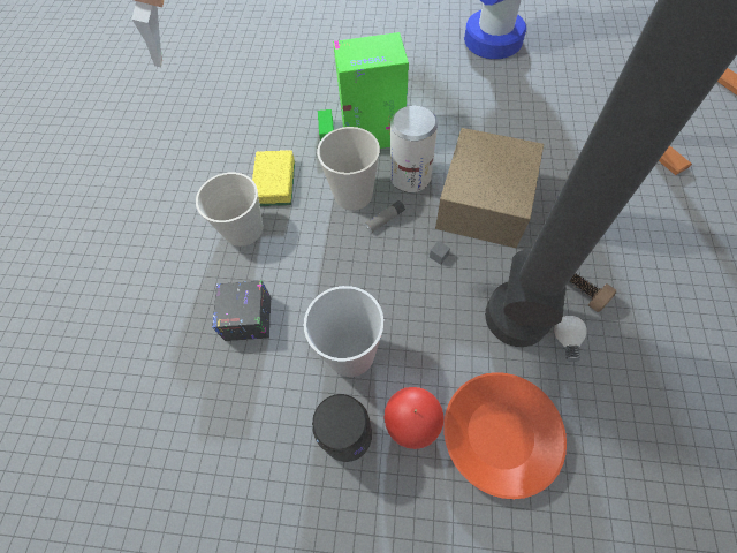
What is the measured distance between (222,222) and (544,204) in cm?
47.9

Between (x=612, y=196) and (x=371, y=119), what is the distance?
44.6 cm

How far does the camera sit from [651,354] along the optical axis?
58.5 cm

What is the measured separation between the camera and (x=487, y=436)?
54.3cm

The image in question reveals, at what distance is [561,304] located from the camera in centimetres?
50.0

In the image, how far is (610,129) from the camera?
0.980 ft

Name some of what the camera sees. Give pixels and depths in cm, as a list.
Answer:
- sponge [274,176]: 71.0 cm
- battery [385,217]: 67.9 cm
- cup [344,328]: 59.9 cm

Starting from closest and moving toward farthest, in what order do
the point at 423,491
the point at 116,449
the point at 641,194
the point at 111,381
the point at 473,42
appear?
the point at 423,491 < the point at 116,449 < the point at 111,381 < the point at 641,194 < the point at 473,42

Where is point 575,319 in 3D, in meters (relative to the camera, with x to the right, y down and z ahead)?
(0.262, 0.055, 0.572)

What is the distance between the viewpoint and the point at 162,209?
2.374 ft

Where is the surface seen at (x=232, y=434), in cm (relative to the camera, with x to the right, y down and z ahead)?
(-16.9, 19.6, 55.9)

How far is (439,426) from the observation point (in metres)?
0.51

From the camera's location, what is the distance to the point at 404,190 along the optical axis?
28.03 inches

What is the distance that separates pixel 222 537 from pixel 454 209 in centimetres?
49.5

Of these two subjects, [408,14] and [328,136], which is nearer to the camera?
[328,136]

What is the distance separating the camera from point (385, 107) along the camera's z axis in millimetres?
687

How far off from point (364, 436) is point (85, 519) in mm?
347

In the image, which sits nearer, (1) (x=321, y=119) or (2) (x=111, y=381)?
(2) (x=111, y=381)
